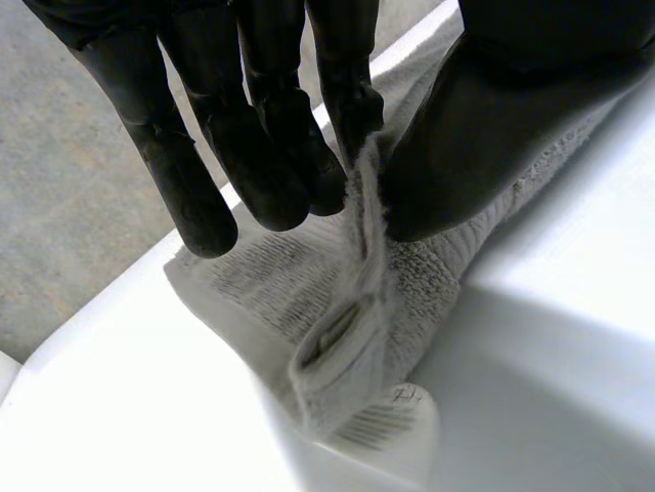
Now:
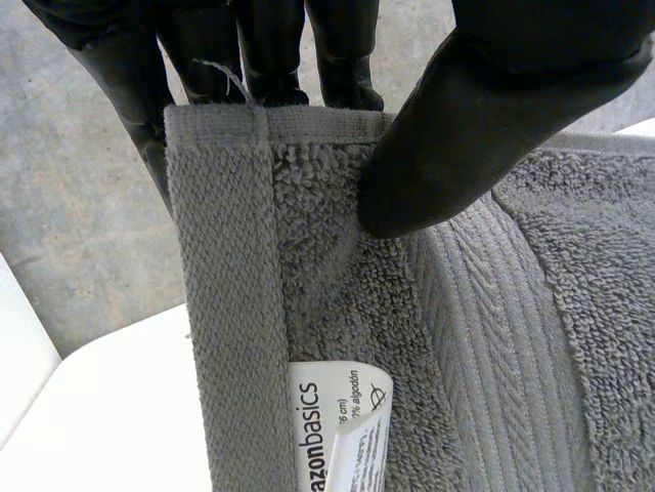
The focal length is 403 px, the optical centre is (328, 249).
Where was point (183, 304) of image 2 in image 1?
[126, 271]
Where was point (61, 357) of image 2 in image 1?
[21, 362]
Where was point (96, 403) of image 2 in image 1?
[54, 387]
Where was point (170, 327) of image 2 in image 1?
[113, 296]
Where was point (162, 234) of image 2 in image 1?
[69, 210]
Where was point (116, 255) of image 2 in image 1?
[30, 248]
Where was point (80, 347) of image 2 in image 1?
[37, 347]
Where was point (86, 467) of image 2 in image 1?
[51, 442]
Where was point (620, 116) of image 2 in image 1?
out of view
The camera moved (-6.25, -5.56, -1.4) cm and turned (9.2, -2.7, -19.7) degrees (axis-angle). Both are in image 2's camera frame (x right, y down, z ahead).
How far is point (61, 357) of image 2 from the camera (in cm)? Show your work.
Same point in image 1: (21, 362)
Lens distortion: small
Without the rotation = (21, 362) rotated by (-9.2, 2.7, 19.7) degrees = (9, 318)
Disparity in x = 9 − 61 = -52 px
Pixels from centre = 9 − 328 = -319 px
Depth = (focal length × move right − pixels from centre × move ahead) / disparity = (403 × (-6.25) − (-319) × (-1.4)) / (-52) = (-2518.75 − 446.6) / (-52) = -2965.35 / (-52) = 57.0 cm
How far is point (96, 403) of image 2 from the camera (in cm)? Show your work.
Same point in image 1: (54, 387)
Lens distortion: small
Without the rotation = (54, 387) rotated by (-9.2, 2.7, 19.7) degrees = (27, 354)
Disparity in x = 27 − 96 = -69 px
Pixels from centre = 27 − 328 = -301 px
Depth = (focal length × move right − pixels from centre × move ahead) / disparity = (403 × (-6.25) − (-301) × (-1.4)) / (-69) = (-2518.75 − 421.4) / (-69) = -2940.15 / (-69) = 42.6 cm
